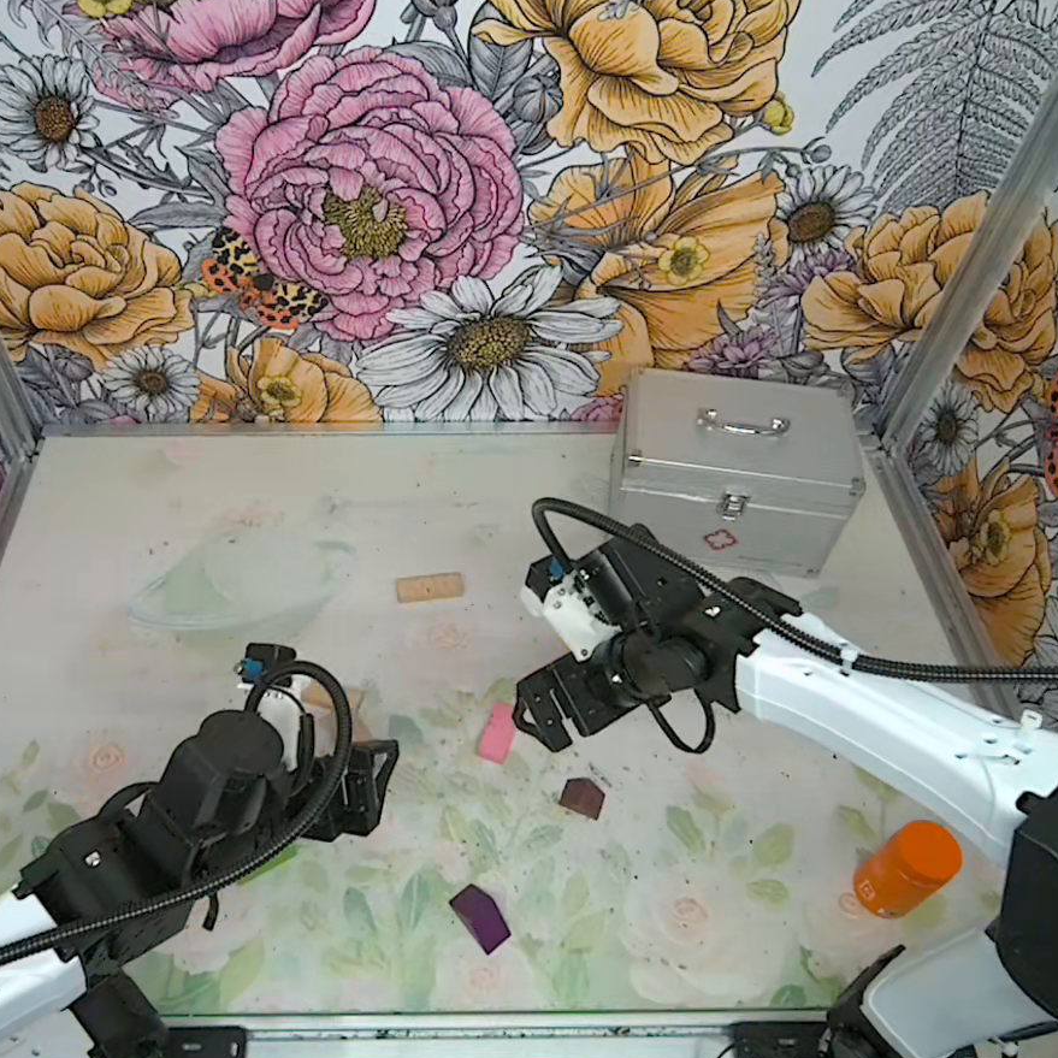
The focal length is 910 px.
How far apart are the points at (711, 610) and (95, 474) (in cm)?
87.7
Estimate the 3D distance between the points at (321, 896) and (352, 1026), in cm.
11.2
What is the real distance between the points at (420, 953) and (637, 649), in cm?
35.8
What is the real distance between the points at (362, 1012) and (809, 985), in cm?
39.2
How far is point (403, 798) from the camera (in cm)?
91.4
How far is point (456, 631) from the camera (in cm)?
103.4
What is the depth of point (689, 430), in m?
1.033
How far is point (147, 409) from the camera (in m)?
1.259
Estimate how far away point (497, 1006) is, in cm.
79.7
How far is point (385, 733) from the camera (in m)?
0.955
